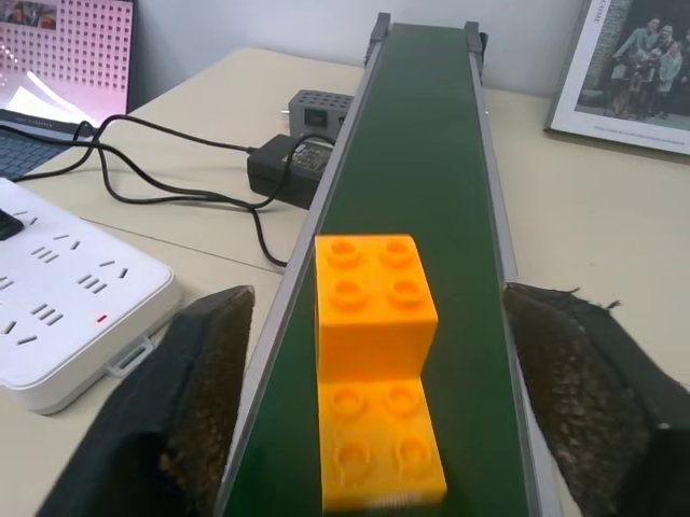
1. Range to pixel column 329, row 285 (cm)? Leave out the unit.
11.0
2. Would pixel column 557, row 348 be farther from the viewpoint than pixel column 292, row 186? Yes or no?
no
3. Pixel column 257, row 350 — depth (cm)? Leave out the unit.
14.7
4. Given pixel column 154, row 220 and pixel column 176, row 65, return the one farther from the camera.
pixel column 176, row 65
